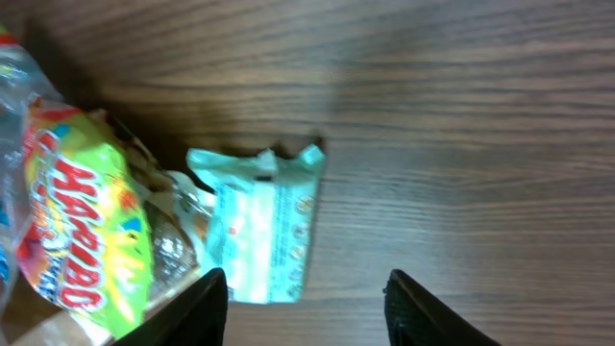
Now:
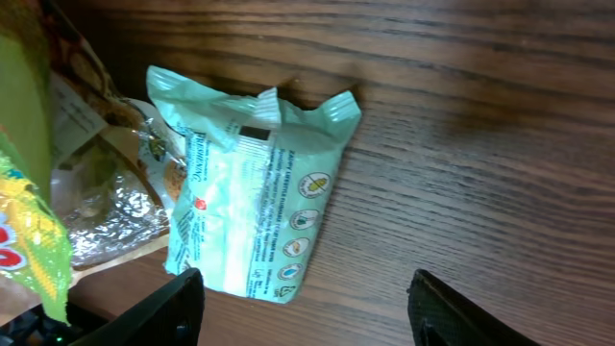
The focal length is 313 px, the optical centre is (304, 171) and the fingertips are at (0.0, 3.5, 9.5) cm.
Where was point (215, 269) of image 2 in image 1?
[245, 280]
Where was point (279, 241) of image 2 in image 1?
[287, 249]
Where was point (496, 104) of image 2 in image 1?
[396, 139]
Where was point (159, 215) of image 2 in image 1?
[190, 254]
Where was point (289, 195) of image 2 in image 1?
[290, 214]
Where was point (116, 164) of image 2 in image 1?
[157, 220]
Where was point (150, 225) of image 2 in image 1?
[183, 263]
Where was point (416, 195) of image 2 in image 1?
[368, 201]
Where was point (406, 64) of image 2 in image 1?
[344, 125]
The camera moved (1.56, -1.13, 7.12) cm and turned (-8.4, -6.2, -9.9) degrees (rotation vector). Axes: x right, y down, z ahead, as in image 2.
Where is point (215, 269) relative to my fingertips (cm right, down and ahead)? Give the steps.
Same point in image 1: (245, 280)
Lens distortion: small
Corrected for the turn = (245, 280) rotated by (8.4, 6.2, 9.9) degrees = (268, 221)
Disparity in x = 268 − 215 = 53 px
Pixels from centre = 268 − 304 = -36 px
Depth = (focal length × move right − pixels from centre × move ahead) ÷ disparity = (313 × 1.56 − (-36) × 7.12) ÷ 53 = (488.28 − (-256.32)) ÷ 53 = 744.6 ÷ 53 = 14.0 cm
Right of the camera = (x − centre x) × depth ÷ focal length = (215 − 304) × 14.0 ÷ 313 = -4.0 cm
Down from the camera = (y − centre y) × depth ÷ focal length = (269 − 171) × 14.0 ÷ 313 = 4.4 cm
From the fingertips = (right, down, depth) − fingertips = (-4.0, 4.4, 14.0) − (0.0, 3.5, 9.5) = (-4.0, 0.9, 4.5) cm
Is that point where the fingertips would close? no
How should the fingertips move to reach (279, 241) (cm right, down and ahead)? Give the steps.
Same point in image 1: (287, 249)
Lens distortion: small
Corrected for the turn = (287, 249) rotated by (8.4, 6.2, 9.9) degrees = (312, 201)
Disparity in y = 201 − 241 = -40 px
Pixels from centre = 201 − 171 = 30 px
Depth = (focal length × move down − pixels from centre × move ahead) ÷ disparity = (313 × (-1.13) − 30 × 7.12) ÷ (-40) = (-353.69 − 213.6) ÷ (-40) = -567.29 ÷ (-40) = 14.2 cm
Right of the camera = (x − centre x) × depth ÷ focal length = (279 − 304) × 14.2 ÷ 313 = -1.1 cm
Down from the camera = (y − centre y) × depth ÷ focal length = (241 − 171) × 14.2 ÷ 313 = 3.2 cm
From the fingertips = (right, down, depth) − fingertips = (-1.1, 3.2, 14.2) − (0.0, 3.5, 9.5) = (-1.1, -0.3, 4.7) cm
Is that point where the fingertips would close? no
